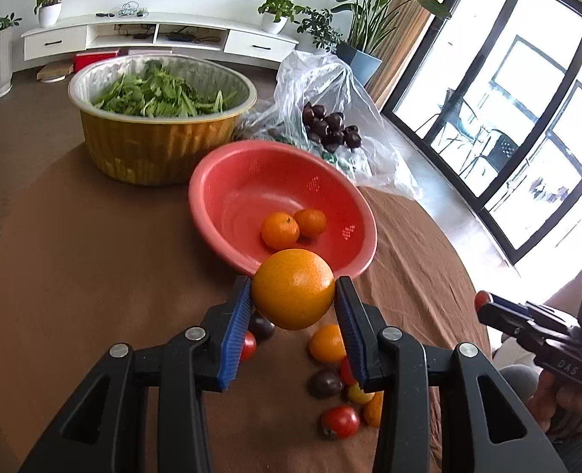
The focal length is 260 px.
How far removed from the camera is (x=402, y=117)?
238.7cm

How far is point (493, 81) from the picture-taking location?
144.8 cm

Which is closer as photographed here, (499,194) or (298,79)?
(298,79)

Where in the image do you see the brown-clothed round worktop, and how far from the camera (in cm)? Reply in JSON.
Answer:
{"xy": [89, 268], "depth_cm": 18.8}

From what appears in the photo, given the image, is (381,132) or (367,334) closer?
(367,334)

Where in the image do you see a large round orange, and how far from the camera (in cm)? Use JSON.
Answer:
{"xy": [293, 288], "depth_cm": 10.9}

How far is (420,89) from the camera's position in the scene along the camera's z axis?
2.10m

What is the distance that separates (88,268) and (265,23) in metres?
1.98

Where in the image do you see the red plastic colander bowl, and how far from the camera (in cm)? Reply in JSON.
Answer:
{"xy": [233, 183], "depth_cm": 29.4}

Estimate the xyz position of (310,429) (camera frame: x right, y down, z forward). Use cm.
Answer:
(1.6, 16.4, 17.7)

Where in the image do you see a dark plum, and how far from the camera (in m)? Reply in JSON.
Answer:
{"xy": [325, 382], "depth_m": 0.189}

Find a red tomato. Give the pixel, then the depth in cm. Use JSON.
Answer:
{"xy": [340, 421], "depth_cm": 16.8}

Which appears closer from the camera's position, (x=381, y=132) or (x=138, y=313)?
(x=138, y=313)

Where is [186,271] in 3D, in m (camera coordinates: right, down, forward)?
(-0.098, 0.034, 0.230)

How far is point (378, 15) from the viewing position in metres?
1.41

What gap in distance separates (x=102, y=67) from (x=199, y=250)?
302 millimetres

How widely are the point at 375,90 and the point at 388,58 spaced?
1.195 feet

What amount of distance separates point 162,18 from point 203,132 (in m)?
1.74

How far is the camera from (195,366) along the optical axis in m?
0.07

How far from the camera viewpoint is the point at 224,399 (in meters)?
0.17

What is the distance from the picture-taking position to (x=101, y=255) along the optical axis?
0.659ft

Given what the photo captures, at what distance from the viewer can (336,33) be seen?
1.53 m
